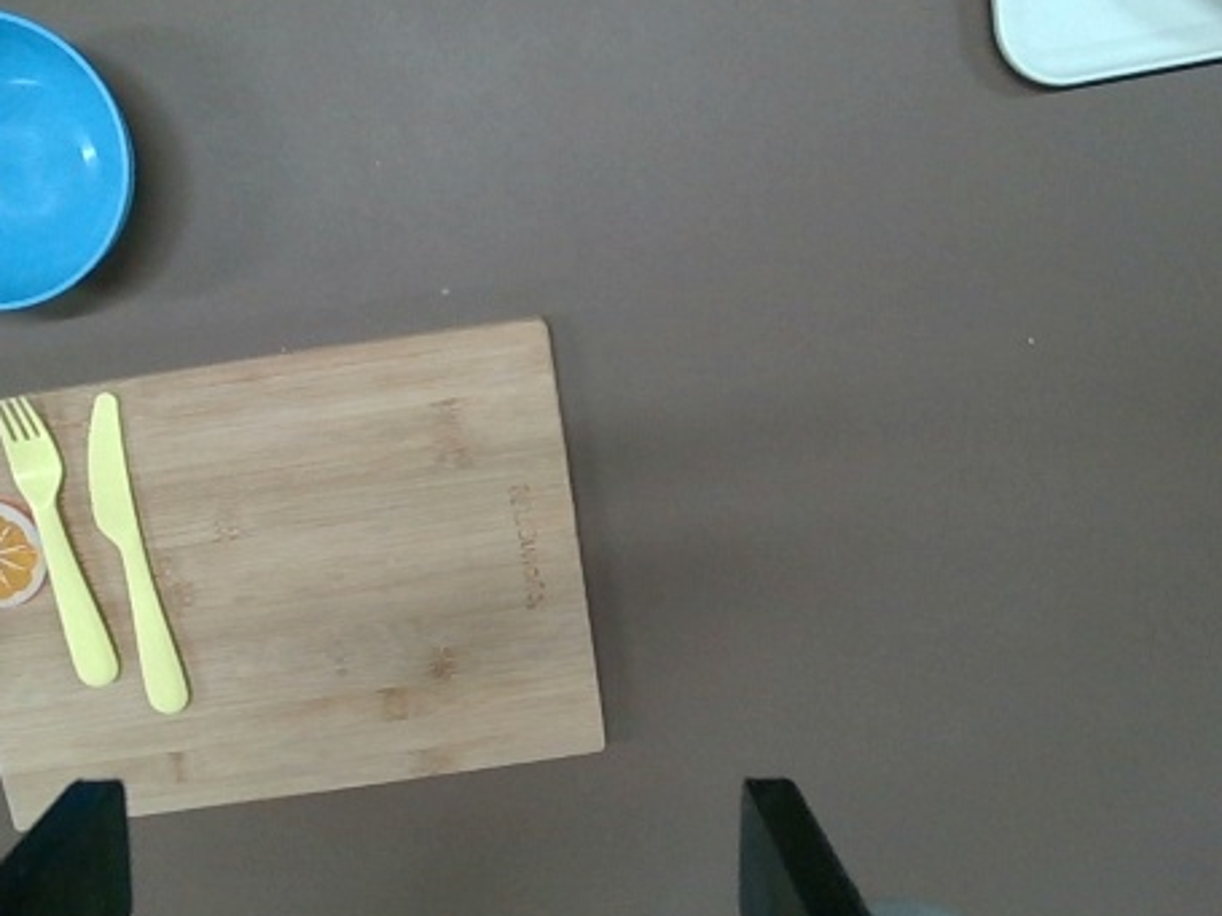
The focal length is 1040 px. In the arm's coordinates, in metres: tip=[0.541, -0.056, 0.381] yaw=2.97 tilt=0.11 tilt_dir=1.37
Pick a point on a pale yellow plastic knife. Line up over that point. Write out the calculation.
Pale yellow plastic knife: at (108, 471)
Going straight down, the gripper lands at: (485, 390)
Offset right in the image ~ -0.194 m
Offset up in the image ~ -0.038 m
Image right, in the arm's axes = (cos(yaw), sin(yaw)) = (cos(2.97), sin(2.97)) = (-0.985, 0.171)
Image up, in the arm's axes = (-sin(yaw), cos(yaw)) = (-0.171, -0.985)
Move = offset right * image right + offset up * image up = -0.194 * (-0.985, 0.171) + (-0.038) * (-0.171, -0.985) = (0.198, 0.004) m
New position = tip + move = (0.541, -0.056) + (0.198, 0.004) = (0.739, -0.052) m
Distance to move = sqrt(0.198**2 + 0.004**2) = 0.198 m
Lined up already (within 0.02 m)? 0.198 >= 0.02, so no
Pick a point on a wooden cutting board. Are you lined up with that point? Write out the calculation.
Wooden cutting board: at (361, 525)
Going straight down, the gripper lands at: (485, 390)
Offset right in the image ~ -0.066 m
Offset up in the image ~ -0.069 m
Image right, in the arm's axes = (cos(yaw), sin(yaw)) = (cos(2.97), sin(2.97)) = (-0.985, 0.171)
Image up, in the arm's axes = (-sin(yaw), cos(yaw)) = (-0.171, -0.985)
Move = offset right * image right + offset up * image up = -0.066 * (-0.985, 0.171) + (-0.069) * (-0.171, -0.985) = (0.077, 0.057) m
New position = tip + move = (0.541, -0.056) + (0.077, 0.057) = (0.618, 0.001) m
Distance to move = sqrt(0.077**2 + 0.057**2) = 0.096 m
Lined up (within 0.02 m)? 0.096 >= 0.02, so no
